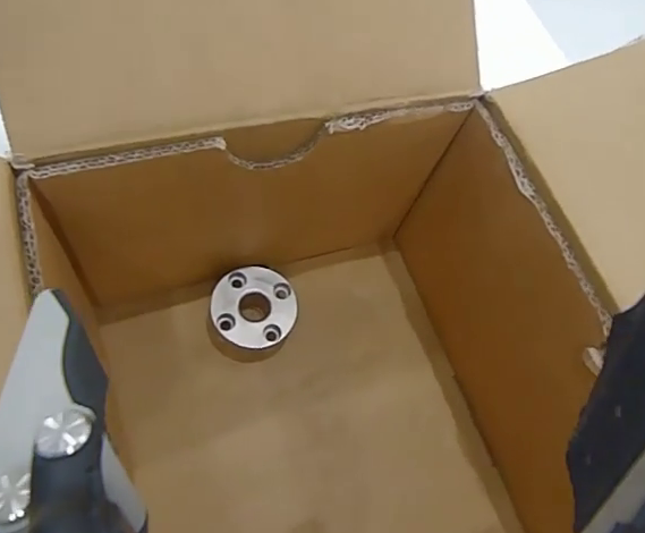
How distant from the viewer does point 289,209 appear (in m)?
0.33

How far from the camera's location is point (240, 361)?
0.36 m

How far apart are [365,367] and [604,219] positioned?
188 mm

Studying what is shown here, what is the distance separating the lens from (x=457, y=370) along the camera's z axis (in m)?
0.38

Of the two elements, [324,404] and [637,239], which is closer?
[637,239]

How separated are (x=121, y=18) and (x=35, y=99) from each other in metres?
0.05

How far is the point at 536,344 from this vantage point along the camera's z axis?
0.974 ft

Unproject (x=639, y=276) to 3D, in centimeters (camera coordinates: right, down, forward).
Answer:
(14.5, 0.5, 24.4)

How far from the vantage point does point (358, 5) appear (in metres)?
0.27

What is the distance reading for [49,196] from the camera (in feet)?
0.79

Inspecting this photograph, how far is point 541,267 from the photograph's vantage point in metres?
0.28

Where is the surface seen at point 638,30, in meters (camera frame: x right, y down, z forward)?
(1.070, -0.808, 1.787)

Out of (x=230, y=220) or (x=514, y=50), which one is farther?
(x=514, y=50)

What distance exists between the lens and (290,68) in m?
0.26

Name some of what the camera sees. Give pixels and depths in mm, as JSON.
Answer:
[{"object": "metal flange", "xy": [256, 314], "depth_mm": 375}, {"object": "cardboard box", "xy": [211, 31], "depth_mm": 250}]

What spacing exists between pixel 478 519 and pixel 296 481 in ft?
0.40

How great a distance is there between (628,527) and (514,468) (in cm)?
30.7

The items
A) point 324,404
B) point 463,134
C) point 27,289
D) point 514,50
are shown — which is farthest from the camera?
point 514,50
